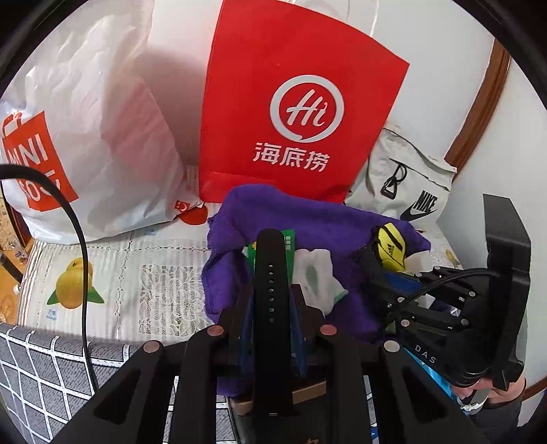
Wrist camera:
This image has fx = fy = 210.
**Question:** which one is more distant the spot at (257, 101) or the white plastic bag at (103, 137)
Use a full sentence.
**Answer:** Of the spot at (257, 101) and the white plastic bag at (103, 137), the more distant from the viewpoint is the spot at (257, 101).

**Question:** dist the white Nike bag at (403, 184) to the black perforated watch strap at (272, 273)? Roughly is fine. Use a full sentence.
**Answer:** The distance from the white Nike bag at (403, 184) to the black perforated watch strap at (272, 273) is 31cm.

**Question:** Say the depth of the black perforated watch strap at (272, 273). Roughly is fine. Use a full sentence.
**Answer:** The picture puts the black perforated watch strap at (272, 273) at a depth of 13cm.

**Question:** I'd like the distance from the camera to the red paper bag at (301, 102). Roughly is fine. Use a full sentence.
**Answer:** In camera coordinates, the red paper bag at (301, 102) has a depth of 19cm.

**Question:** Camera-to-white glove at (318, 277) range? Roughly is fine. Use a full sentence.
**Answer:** Seen from the camera, the white glove at (318, 277) lies at a depth of 21cm.

